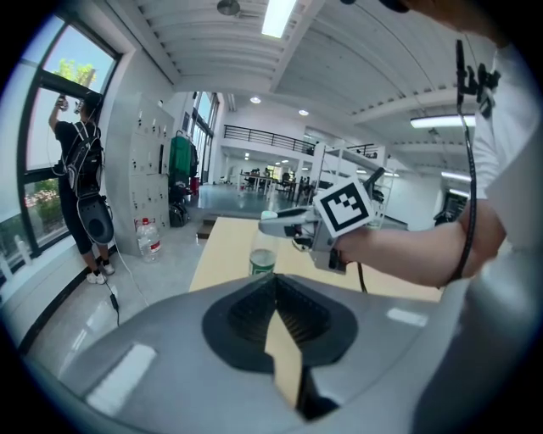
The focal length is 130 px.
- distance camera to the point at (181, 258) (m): 1.248
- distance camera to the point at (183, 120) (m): 2.115
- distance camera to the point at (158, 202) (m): 1.371
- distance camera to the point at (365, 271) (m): 0.464
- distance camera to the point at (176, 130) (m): 1.971
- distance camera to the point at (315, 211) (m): 0.195
